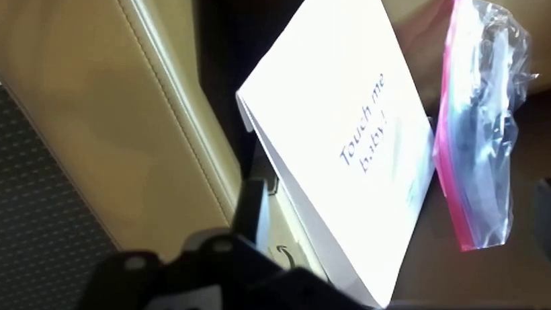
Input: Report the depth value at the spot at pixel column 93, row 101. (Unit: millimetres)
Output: 308 mm
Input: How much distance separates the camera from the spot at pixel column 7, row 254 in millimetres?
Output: 1310 mm
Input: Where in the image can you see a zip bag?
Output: column 484, row 128
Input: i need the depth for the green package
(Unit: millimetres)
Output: I don't see any green package in this image.
